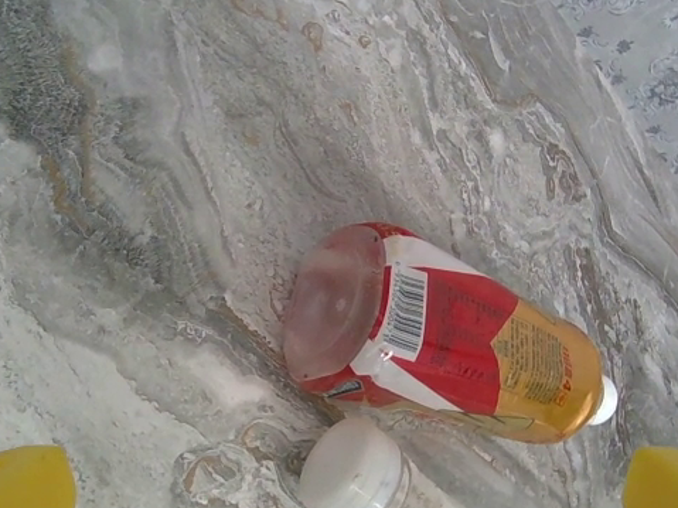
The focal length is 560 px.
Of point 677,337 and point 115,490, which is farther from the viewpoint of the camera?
point 677,337

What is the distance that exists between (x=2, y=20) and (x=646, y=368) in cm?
43.9

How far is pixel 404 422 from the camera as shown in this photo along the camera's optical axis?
26.6 cm

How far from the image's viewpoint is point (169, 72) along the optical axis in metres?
0.235

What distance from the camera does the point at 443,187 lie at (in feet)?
1.046

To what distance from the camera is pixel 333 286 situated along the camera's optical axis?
214 millimetres

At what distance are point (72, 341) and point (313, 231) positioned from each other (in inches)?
4.48

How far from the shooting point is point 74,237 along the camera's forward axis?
0.199 meters

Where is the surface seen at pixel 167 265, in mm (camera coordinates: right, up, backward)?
(-67, -5, -217)

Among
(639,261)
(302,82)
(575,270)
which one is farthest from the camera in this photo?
(639,261)

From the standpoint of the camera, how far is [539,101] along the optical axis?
0.399 meters

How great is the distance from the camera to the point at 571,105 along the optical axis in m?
0.424

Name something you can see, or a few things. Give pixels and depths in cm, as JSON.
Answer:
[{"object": "red label", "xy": [460, 354], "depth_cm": 20.4}]

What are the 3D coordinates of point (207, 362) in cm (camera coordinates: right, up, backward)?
(-5.2, -4.3, -21.7)

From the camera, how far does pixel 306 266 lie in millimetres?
240

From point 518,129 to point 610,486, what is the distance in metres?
0.241

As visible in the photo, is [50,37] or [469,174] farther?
[469,174]

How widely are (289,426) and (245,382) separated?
27mm
